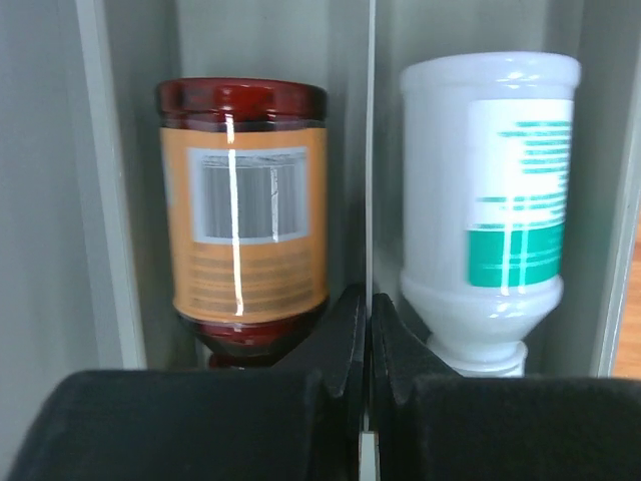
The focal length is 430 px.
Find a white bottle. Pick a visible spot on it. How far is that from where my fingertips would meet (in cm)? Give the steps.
Where the fingertips would meet: at (368, 299), depth ~ 14.9 cm
White bottle: at (488, 100), depth ~ 10.5 cm
Ahead = object depth - fingertip depth = 10.5 - 14.9 = -4.4 cm
Right of the fingertips ~ 2.9 cm
Down from the fingertips ~ -5.4 cm
Distance = sqrt(ahead**2 + right**2 + down**2) = sqrt((-4.4)**2 + 2.9**2 + (-5.4)**2) = 7.5 cm
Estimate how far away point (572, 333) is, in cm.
13.9
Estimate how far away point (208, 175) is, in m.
0.108
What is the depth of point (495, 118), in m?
0.105
